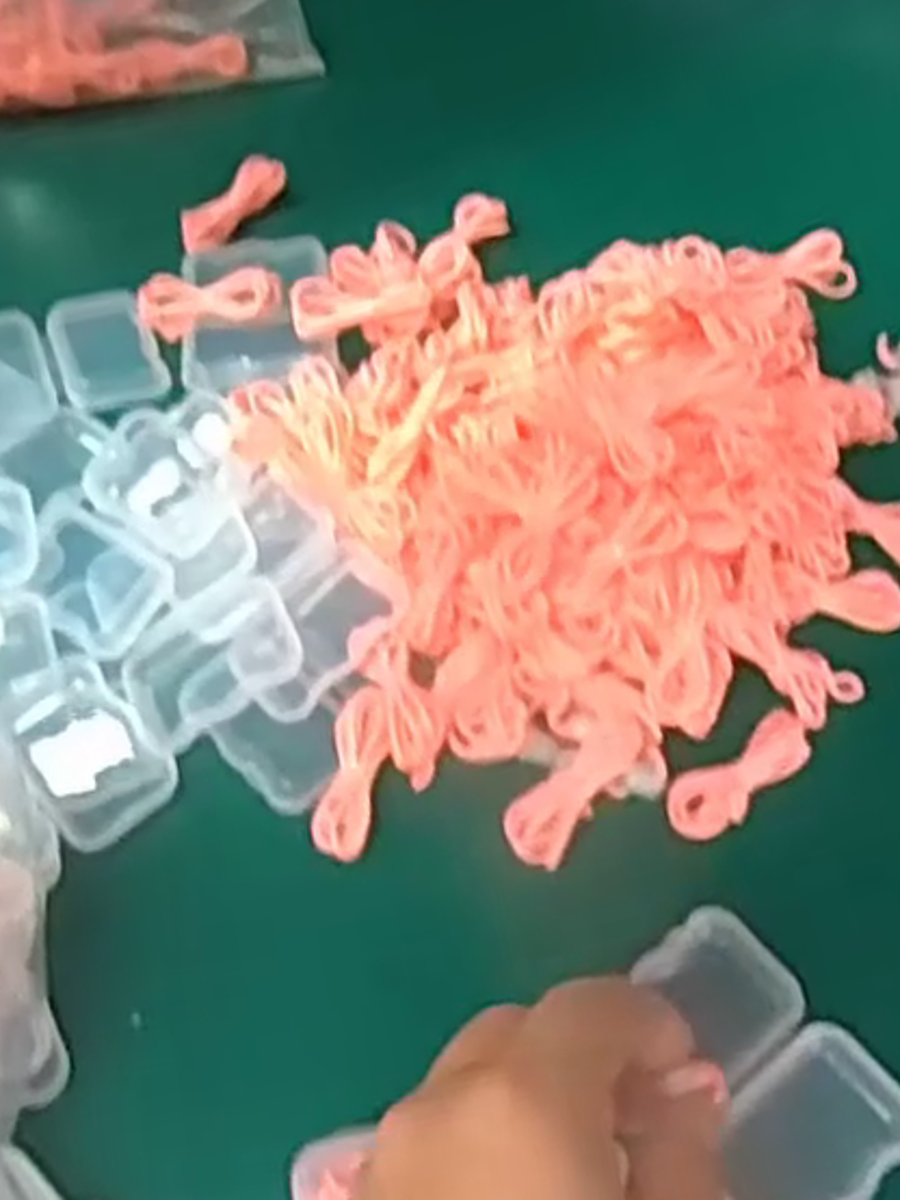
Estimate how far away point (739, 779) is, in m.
0.425
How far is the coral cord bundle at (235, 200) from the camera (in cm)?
57.6
